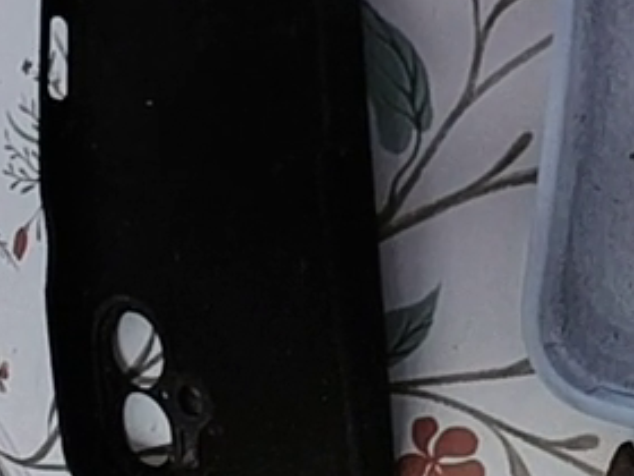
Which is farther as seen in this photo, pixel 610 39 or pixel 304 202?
pixel 304 202

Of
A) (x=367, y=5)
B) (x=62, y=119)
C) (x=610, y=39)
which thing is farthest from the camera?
(x=62, y=119)

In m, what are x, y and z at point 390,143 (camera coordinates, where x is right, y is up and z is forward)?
(0.012, 0.015, 0.127)

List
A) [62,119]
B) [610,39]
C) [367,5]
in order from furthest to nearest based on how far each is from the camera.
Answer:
[62,119], [367,5], [610,39]

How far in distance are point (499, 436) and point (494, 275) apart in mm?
26

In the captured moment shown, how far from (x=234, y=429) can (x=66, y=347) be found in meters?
0.043

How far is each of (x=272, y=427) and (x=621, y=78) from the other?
83 mm

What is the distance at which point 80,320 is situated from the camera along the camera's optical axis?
162mm

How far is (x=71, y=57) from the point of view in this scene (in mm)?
162

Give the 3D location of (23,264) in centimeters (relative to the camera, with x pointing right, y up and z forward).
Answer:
(-7.3, -0.8, 18.5)

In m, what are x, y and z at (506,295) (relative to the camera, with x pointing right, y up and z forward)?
(0.029, -0.009, 0.118)

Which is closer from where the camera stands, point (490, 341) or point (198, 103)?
point (490, 341)

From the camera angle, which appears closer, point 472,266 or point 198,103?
point 472,266

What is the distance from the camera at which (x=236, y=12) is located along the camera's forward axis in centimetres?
13.6

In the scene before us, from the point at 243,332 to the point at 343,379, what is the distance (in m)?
0.022

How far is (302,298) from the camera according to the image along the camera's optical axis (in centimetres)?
13.2

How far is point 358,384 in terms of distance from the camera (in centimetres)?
12.2

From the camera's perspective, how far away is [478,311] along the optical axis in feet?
0.394

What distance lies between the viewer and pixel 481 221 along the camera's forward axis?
0.391 ft

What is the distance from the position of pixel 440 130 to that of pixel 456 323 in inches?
1.21

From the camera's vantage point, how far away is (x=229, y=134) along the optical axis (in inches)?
5.45

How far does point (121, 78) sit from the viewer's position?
0.506 feet

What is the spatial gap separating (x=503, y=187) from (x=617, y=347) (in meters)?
0.030
